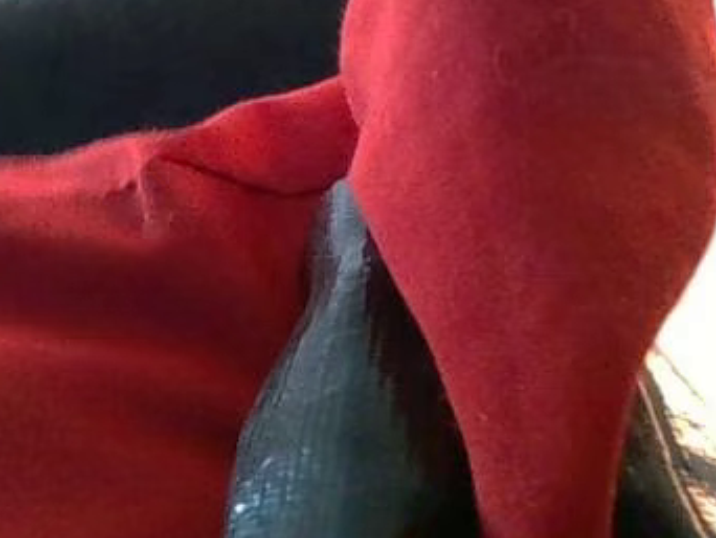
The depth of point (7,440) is 7.6 centimeters.
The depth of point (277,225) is 10.1 centimeters.
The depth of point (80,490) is 7.4 centimeters.
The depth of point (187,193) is 9.8 centimeters.
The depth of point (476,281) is 5.6 centimeters.
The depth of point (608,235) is 5.5 centimeters.
